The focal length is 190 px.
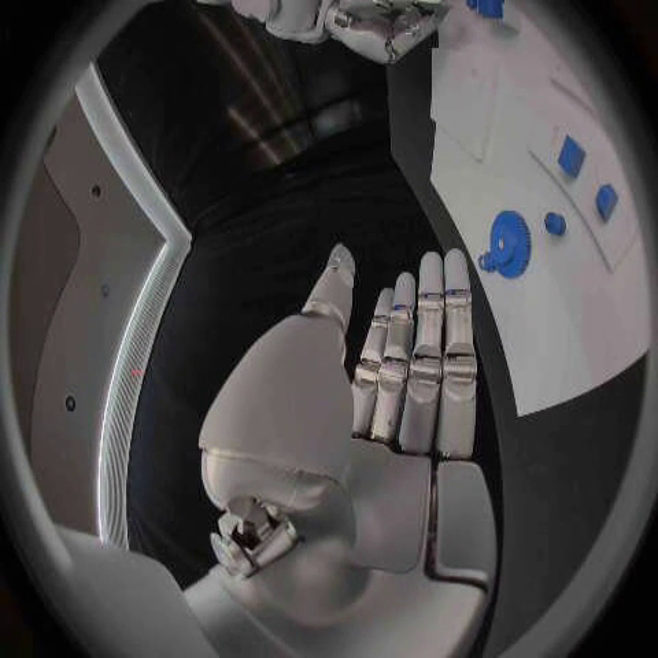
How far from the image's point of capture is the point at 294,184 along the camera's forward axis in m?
1.122

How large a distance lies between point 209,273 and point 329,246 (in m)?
0.862

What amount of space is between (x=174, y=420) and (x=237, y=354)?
51.3 centimetres

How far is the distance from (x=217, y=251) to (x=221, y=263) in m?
0.165

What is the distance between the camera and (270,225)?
3.485 feet

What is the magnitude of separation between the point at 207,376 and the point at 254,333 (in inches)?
12.15

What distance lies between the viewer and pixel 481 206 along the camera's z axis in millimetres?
177

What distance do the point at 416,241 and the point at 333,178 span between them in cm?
69.6

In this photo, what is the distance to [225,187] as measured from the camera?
43.85 inches

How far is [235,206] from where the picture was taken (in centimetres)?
124.8

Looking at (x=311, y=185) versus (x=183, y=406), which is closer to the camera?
(x=183, y=406)

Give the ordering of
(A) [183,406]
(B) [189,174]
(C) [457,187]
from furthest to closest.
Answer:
(B) [189,174] → (A) [183,406] → (C) [457,187]

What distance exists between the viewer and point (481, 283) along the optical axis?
0.212 m

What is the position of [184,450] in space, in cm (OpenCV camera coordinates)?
(-70.0, 47.1, 65.0)

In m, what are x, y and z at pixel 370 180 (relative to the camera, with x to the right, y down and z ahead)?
(0.251, -0.727, 0.977)

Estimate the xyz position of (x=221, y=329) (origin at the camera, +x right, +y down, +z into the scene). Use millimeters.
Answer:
(-557, 6, 854)

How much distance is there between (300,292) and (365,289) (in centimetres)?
27.8

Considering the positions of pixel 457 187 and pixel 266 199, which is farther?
pixel 266 199

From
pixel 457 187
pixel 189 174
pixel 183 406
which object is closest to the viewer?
pixel 457 187

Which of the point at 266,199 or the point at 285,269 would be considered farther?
the point at 266,199

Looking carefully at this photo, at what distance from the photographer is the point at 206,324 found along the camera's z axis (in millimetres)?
906

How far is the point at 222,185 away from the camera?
1.102 meters

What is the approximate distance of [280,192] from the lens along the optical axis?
1167 millimetres
